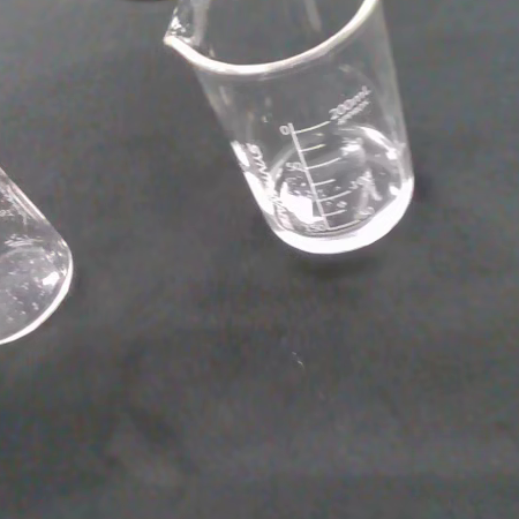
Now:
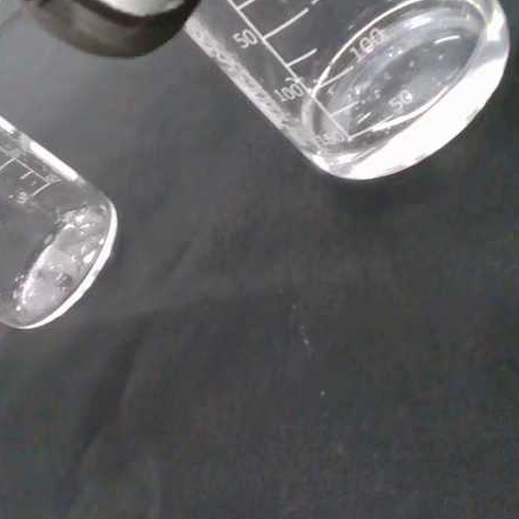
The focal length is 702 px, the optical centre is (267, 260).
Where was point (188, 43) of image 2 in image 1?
[100, 104]
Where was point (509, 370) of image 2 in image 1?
[446, 380]
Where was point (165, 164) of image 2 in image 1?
[109, 213]
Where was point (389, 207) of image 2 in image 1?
[343, 275]
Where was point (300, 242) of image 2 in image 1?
[275, 293]
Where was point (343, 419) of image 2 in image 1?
[341, 411]
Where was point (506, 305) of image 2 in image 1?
[437, 343]
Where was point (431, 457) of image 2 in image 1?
[408, 430]
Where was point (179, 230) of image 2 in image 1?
[146, 272]
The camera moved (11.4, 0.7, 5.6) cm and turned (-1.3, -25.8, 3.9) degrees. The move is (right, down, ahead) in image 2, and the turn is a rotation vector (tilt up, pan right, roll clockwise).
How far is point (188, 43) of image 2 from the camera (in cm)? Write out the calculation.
Same point in image 1: (100, 104)
Lens distortion: small
With the camera's turn undone = (100, 104) rotated by (1.3, 25.8, -3.9) degrees = (410, 89)
Parallax in x = 410 − 188 = 222 px
Pixels from centre = 410 − 267 = 143 px
Depth = (focal length × move right − pixels from centre × move ahead) ÷ parallax = (702 × 11.4 − 143 × 5.6) ÷ 222 = (8002.8 − 800.8) ÷ 222 = 7202 ÷ 222 = 32.4 cm
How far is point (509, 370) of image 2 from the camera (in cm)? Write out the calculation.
Same point in image 1: (446, 380)
Lens distortion: small
With the camera's turn undone = (446, 380) rotated by (1.3, 25.8, -3.9) degrees = (867, 365)
Parallax in x = 867 − 509 = 358 px
Pixels from centre = 867 − 267 = 600 px
Depth = (focal length × move right − pixels from centre × move ahead) ÷ parallax = (702 × 11.4 − 600 × 5.6) ÷ 358 = (8002.8 − 3360) ÷ 358 = 4642.8 ÷ 358 = 13.0 cm
